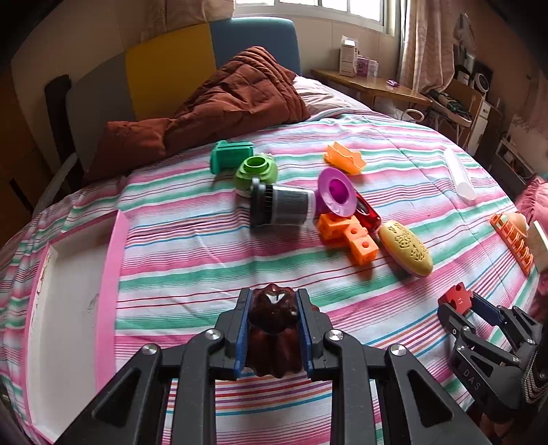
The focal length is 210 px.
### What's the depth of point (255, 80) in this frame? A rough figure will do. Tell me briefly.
Roughly 395 millimetres from the viewpoint.

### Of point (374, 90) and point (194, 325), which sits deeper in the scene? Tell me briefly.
Point (374, 90), I'd say.

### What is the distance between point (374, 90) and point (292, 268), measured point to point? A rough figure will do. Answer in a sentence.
That's roughly 891 millimetres.

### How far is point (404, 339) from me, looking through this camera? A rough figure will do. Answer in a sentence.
The camera is 145 millimetres from point (404, 339).

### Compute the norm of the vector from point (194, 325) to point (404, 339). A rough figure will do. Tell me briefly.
approx 188 millimetres

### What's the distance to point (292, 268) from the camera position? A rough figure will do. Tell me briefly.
Looks like 200 millimetres.

